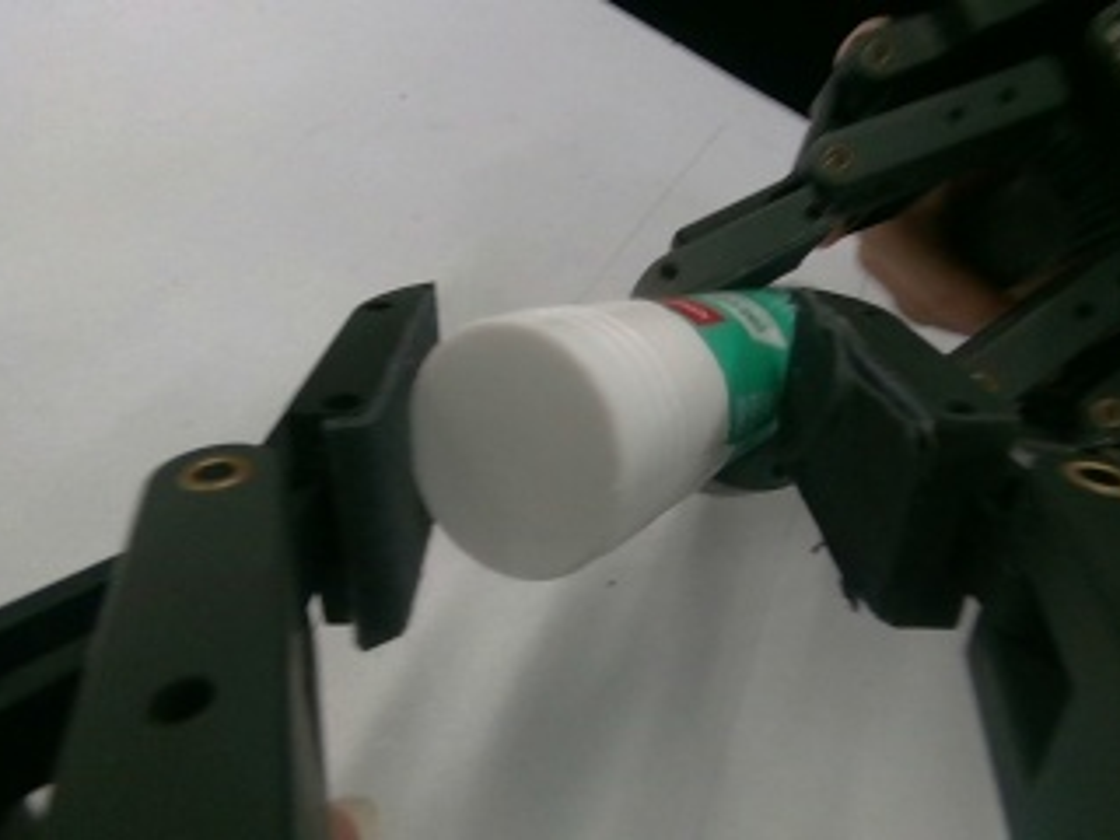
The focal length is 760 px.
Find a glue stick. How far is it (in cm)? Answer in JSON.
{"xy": [586, 407], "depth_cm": 8.4}
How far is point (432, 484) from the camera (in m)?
0.088
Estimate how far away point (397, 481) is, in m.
0.084
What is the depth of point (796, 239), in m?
0.129
